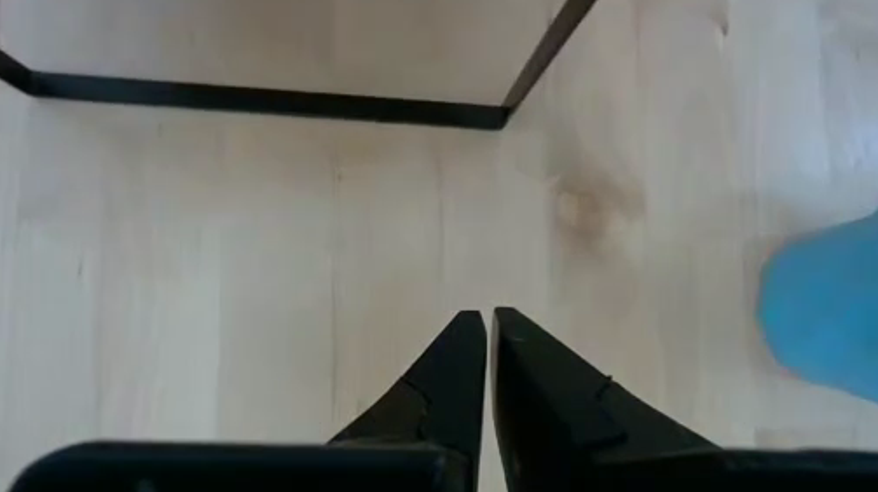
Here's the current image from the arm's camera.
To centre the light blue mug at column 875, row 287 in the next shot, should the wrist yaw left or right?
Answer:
right
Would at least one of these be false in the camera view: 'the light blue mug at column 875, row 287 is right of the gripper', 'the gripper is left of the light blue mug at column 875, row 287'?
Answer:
no
